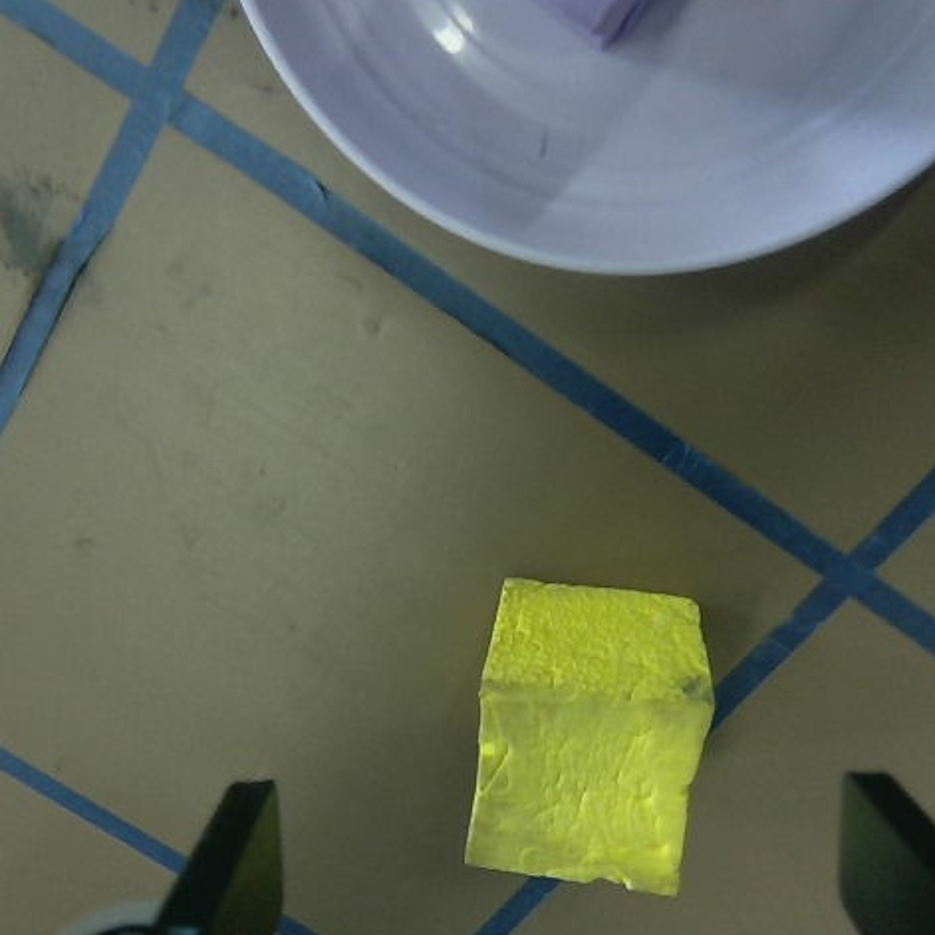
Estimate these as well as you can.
Query: The yellow block seen at (598, 699) doesn't move. Which way, right or left, does the plate seen at (751, 118) need to travel in the image to reach it?
Result: left
Query: Does the yellow block seen at (598, 699) exceed the width that fits between gripper fingers opened to 39 millimetres? Write 1 for yes and 0 for no.
Result: 1
Query: In the image, should the plate seen at (751, 118) move up or down to reach the yellow block seen at (598, 699)?
Result: down
